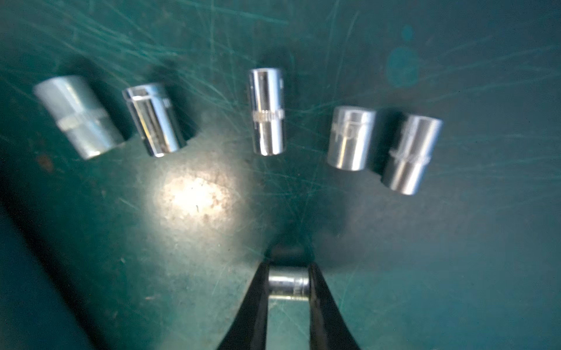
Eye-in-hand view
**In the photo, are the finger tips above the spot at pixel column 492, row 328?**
Yes.

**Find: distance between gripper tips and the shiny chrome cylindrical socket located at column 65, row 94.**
I estimate 10.4 centimeters.

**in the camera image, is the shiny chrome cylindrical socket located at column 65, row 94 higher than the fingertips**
Yes.

